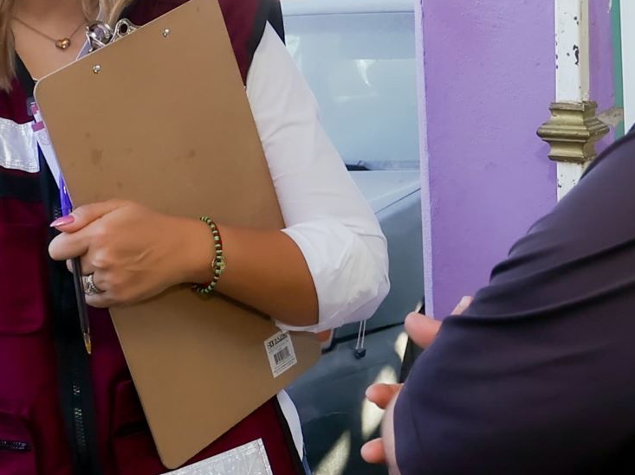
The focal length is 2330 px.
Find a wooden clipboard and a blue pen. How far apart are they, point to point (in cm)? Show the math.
Wooden clipboard: at (190, 170), depth ≈ 174.7 cm
Blue pen: at (75, 270), depth ≈ 167.9 cm
Gap across the image ≈ 10.1 cm
Depth gap = 174.7 − 167.9 = 6.8 cm
Total distance = √(gap across the image² + depth gap²) = √(10.1² + 6.8²) = 12.2 cm
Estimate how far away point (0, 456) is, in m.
1.692
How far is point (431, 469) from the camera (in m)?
1.305
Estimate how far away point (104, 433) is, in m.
1.696
